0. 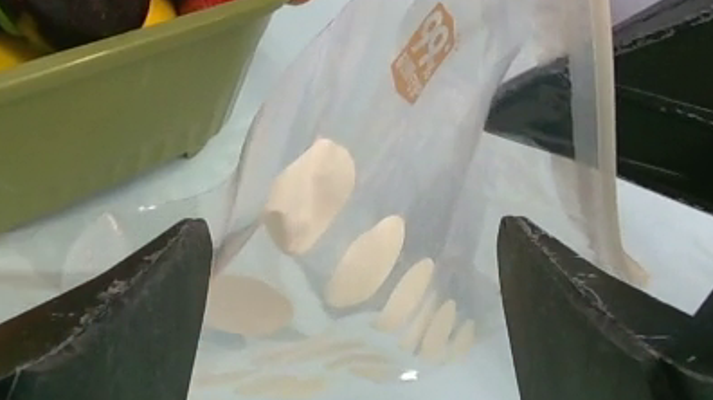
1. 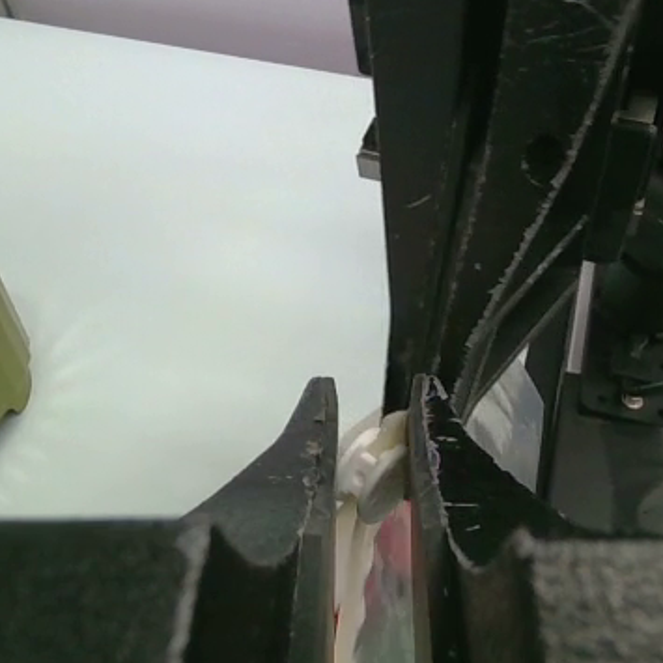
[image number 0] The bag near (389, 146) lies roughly 69 millimeters from the fingertips.
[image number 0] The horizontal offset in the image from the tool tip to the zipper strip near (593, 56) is 65 millimeters right.
